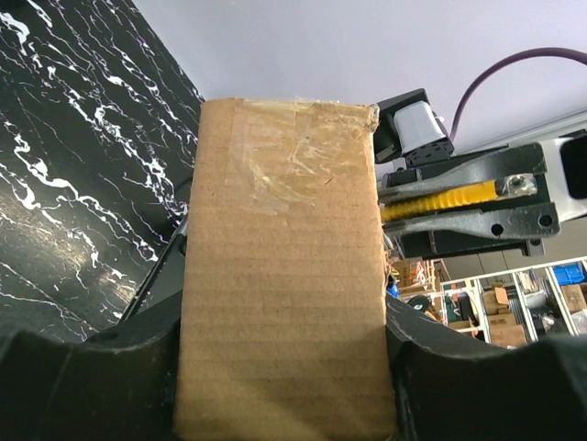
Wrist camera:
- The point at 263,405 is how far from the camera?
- 3.2 inches, roughly.
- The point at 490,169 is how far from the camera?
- 8.9 inches, roughly.
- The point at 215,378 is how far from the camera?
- 3.2 inches, roughly.
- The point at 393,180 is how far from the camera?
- 9.9 inches, roughly.
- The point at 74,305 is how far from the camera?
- 17.3 inches, roughly.
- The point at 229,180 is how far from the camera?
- 3.7 inches, roughly.
